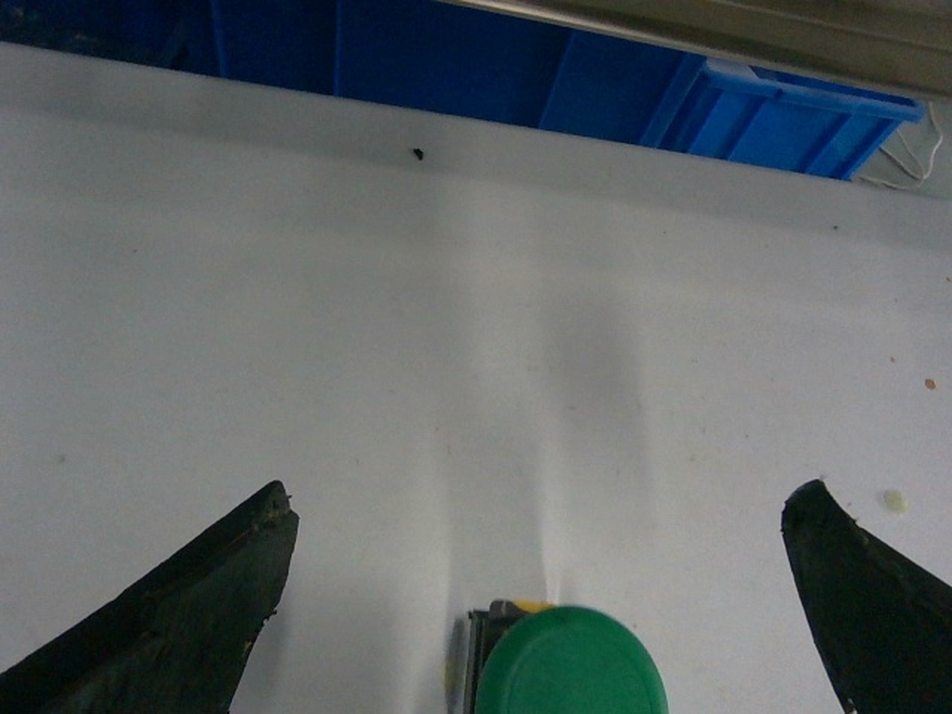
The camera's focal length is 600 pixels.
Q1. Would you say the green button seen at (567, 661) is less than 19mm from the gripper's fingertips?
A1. no

